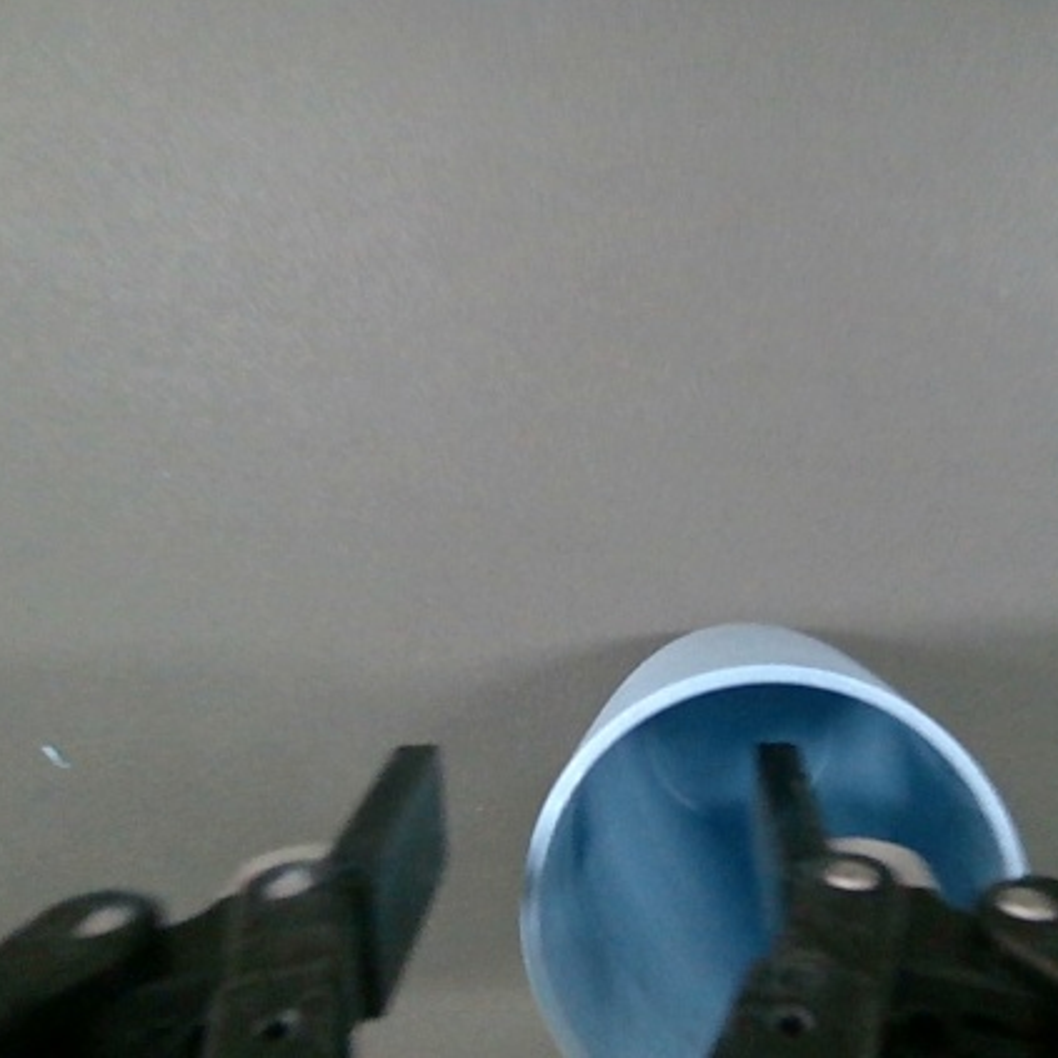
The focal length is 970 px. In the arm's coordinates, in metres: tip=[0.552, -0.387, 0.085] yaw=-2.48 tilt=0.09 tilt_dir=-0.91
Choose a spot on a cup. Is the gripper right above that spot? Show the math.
Cup: pixel (651, 871)
Where the gripper would land: (611, 753)
Offset right in the picture ≈ 0.010 m
Offset up in the picture ≈ -0.020 m
Picture right, in the arm's axes = (cos(yaw), sin(yaw)) = (cos(-2.48), sin(-2.48)) = (-0.789, -0.614)
Picture up, in the arm's axes = (-sin(yaw), cos(yaw)) = (0.614, -0.789)
Move = offset right × picture right + offset up × picture up = 0.010 × (-0.789, -0.614) + (-0.020) × (0.614, -0.789) = (-0.020, 0.010) m
Target = tip + move = (0.552, -0.387) + (-0.020, 0.010) = (0.532, -0.377) m
Distance to move = √((-0.020)² + 0.010²) = 0.022 m
Lined up (within 0.02 m)? 0.022 ≥ 0.02, so no
